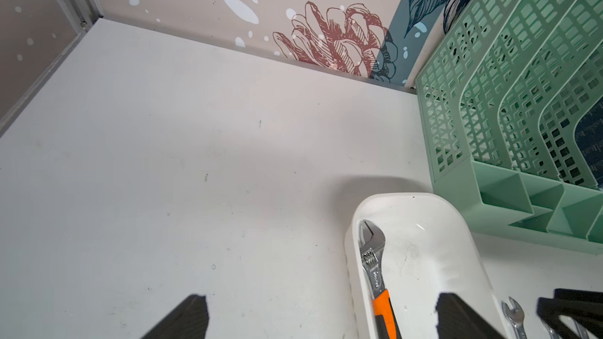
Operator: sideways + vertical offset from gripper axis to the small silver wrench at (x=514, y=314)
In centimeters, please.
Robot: To center the small silver wrench at (x=514, y=314) on the tool axis, the gripper moves 27.3 centimeters to the right and 25.5 centimeters down.
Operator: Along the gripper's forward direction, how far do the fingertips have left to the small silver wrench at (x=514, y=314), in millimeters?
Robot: Only counting the approach direction, the small silver wrench at (x=514, y=314) is forward of the fingertip plane by 163 millimeters.
